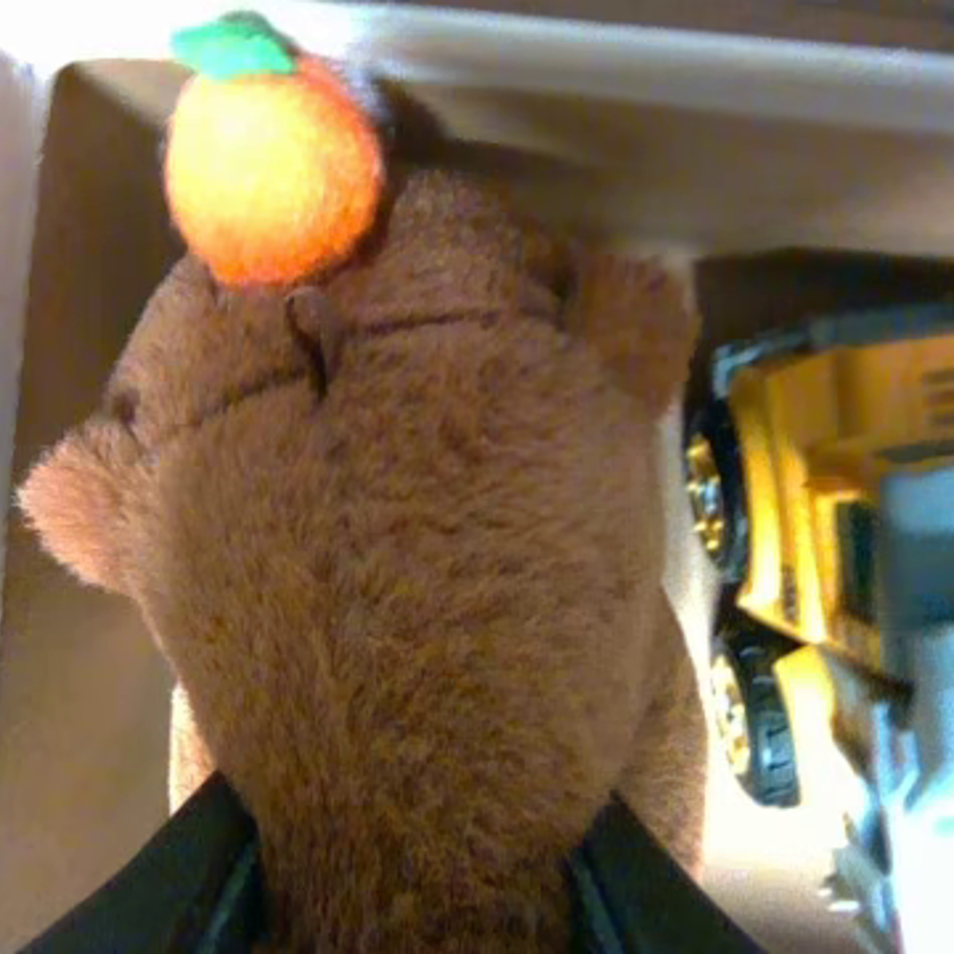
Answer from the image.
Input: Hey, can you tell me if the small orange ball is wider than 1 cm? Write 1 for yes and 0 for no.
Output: 1
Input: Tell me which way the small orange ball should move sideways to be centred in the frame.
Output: right
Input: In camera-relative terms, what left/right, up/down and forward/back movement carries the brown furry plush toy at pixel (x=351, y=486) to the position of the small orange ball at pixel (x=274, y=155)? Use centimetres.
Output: 0.8 left, 3.2 up, 0.6 forward
